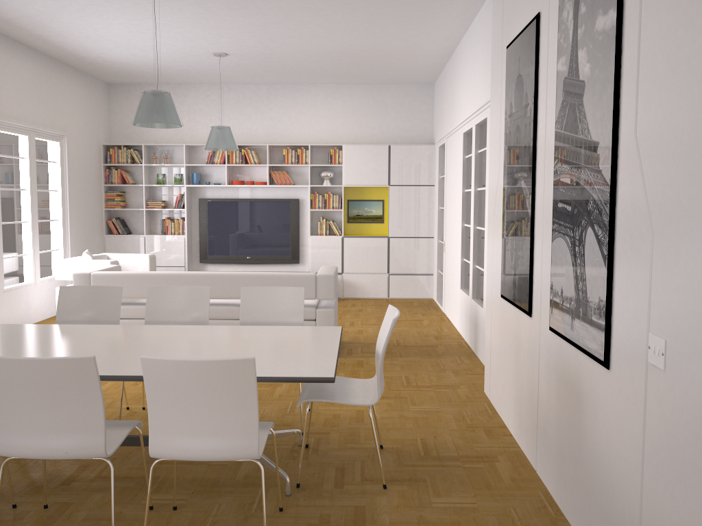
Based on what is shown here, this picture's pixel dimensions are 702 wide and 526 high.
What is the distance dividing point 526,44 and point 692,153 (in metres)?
2.08

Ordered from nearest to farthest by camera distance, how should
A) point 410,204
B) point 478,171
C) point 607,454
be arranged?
point 607,454 → point 478,171 → point 410,204

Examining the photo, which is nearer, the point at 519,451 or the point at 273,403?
the point at 519,451

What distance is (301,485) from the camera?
11.0ft

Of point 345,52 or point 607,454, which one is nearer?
point 607,454

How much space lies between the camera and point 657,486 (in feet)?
6.88

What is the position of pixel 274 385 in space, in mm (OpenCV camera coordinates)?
(-650, 1155, 5169)

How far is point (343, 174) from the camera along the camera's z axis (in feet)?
31.9

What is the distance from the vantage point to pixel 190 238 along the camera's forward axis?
1004 cm

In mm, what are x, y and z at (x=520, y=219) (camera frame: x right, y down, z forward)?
(1073, -195, 3844)

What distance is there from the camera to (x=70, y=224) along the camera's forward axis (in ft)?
28.6

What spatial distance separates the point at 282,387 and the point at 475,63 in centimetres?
385

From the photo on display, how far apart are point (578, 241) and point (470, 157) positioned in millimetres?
4197

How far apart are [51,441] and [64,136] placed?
697cm

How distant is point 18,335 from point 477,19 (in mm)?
5104

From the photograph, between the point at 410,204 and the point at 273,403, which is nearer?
the point at 273,403

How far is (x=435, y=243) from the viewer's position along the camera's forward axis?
9.56 m

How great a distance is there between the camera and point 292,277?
602cm

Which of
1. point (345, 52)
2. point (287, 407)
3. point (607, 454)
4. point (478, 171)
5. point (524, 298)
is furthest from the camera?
point (345, 52)

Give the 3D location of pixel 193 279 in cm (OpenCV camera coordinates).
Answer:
(-156, 29, 603)

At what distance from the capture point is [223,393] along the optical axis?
2.53 meters

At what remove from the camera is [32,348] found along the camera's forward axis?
347cm

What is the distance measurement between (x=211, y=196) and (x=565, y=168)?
310 inches
